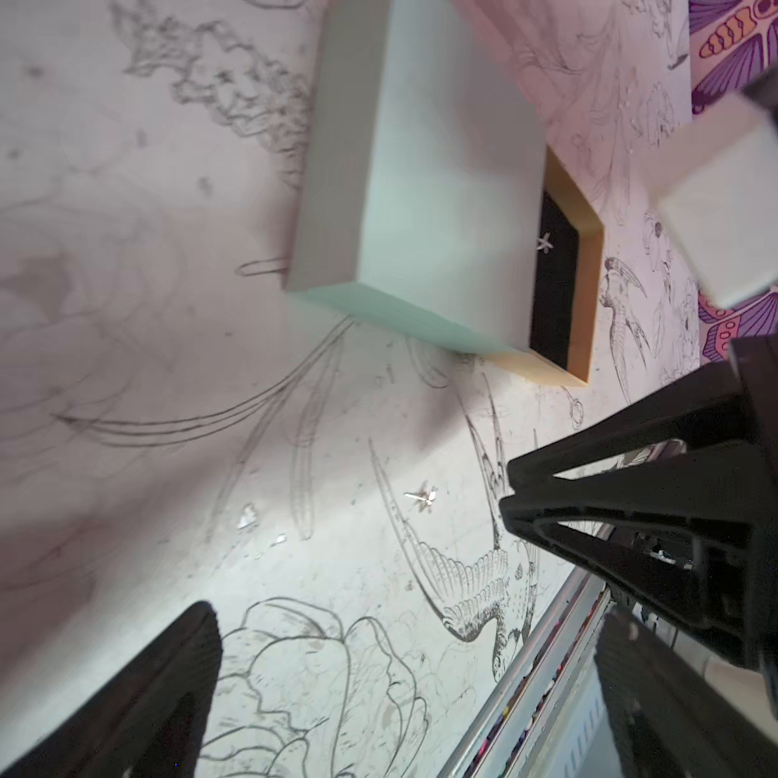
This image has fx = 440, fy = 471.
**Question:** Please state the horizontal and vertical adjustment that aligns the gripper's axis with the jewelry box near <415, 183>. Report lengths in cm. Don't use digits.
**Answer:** Zero centimetres to the right; eight centimetres up

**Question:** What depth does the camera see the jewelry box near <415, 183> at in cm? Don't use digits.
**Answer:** Thirteen centimetres

